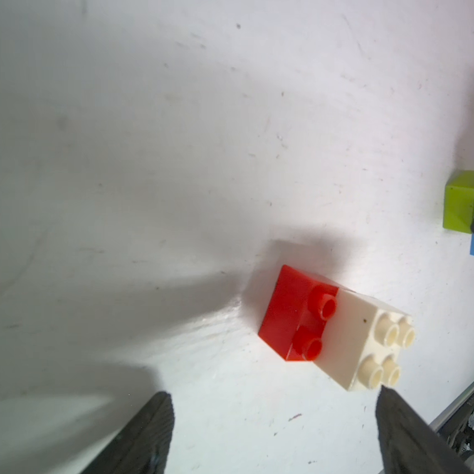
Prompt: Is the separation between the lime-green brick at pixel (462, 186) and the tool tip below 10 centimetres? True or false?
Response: False

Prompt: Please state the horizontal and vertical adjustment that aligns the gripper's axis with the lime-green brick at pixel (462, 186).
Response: Right: 12.4 centimetres; up: 3.7 centimetres

